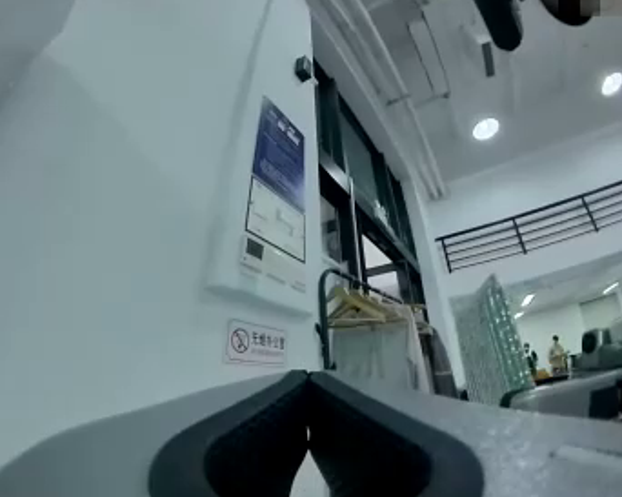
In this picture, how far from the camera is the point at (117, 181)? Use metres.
That's 0.522 m.
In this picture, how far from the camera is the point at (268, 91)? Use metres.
That's 1.148 m.
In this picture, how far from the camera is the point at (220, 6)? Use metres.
That's 1.043 m.
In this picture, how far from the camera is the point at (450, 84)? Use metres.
That's 4.295 m.
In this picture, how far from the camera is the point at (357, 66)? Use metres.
That's 3.614 m.
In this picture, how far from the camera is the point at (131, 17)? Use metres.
That's 0.598 m.
